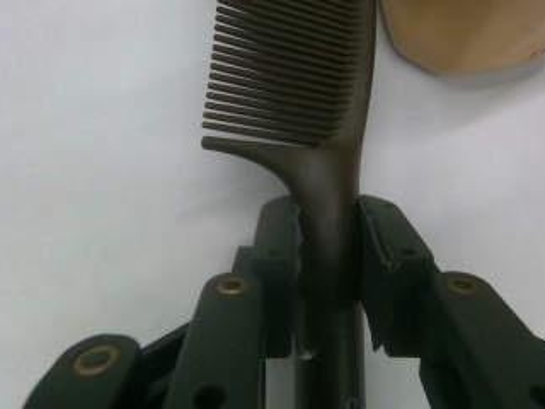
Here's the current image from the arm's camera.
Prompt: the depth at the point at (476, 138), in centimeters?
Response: That's 13.8 centimeters.

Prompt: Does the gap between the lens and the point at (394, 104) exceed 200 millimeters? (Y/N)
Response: N.

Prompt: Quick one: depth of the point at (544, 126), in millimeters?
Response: About 141 millimeters.

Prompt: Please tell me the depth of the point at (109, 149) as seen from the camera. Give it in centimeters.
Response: 12.6 centimeters or so.

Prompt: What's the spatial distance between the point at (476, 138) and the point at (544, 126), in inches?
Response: approx 1.2 inches

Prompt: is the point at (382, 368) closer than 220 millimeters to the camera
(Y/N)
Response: Y.

